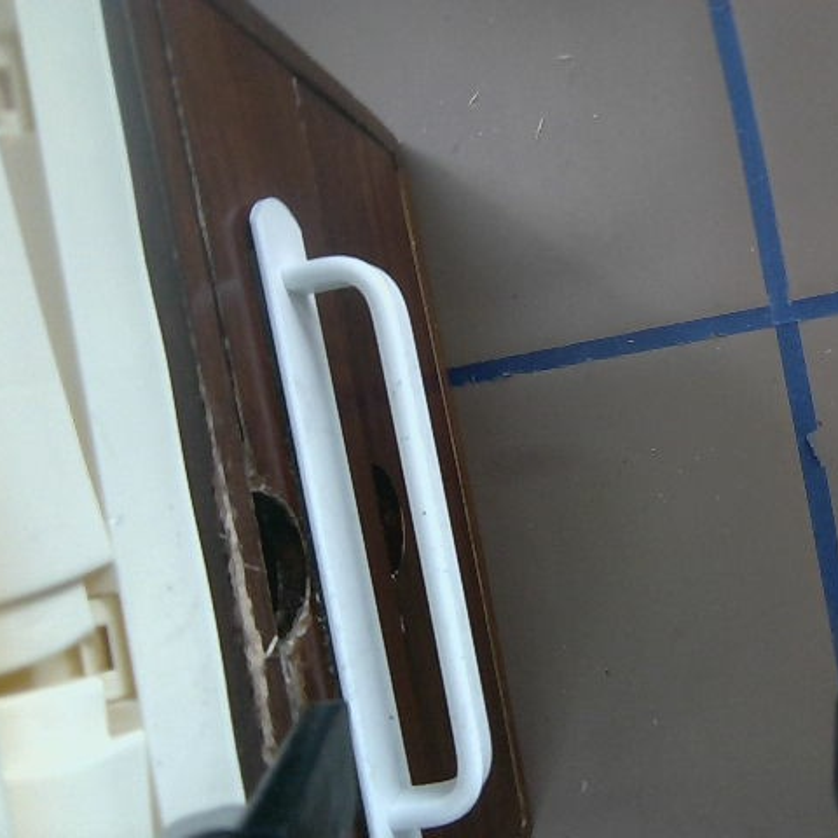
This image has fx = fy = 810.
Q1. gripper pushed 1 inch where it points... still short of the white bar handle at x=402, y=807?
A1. Yes

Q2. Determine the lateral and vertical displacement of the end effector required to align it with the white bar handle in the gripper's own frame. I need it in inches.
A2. Left by 1.9 inches, down by 2.4 inches

